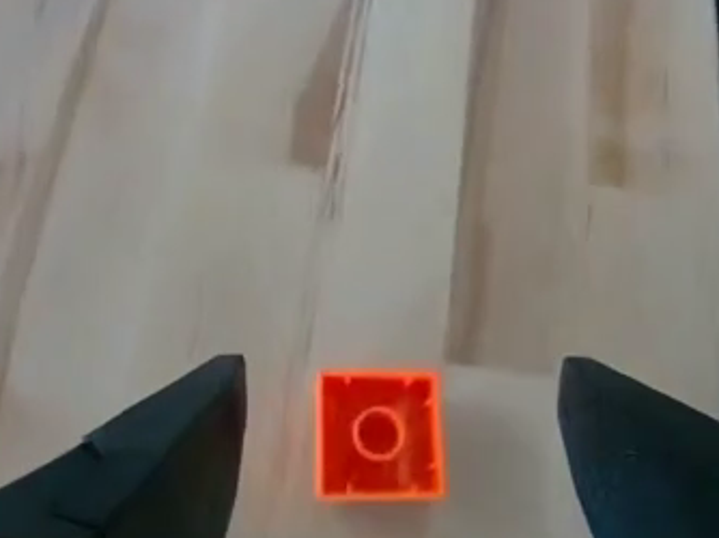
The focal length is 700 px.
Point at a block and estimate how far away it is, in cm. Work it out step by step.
Position in the image: (379, 435)
Edge pixels: (378, 371), (378, 498)
Apparent size = 498 - 371 = 127 px
Actual size: about 3.1 cm
Depth = focal length * actual size / apparent size = 700 * 3.1 / 127 = 17.1 cm
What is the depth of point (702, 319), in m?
0.220
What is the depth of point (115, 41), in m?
0.234
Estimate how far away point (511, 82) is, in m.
0.246
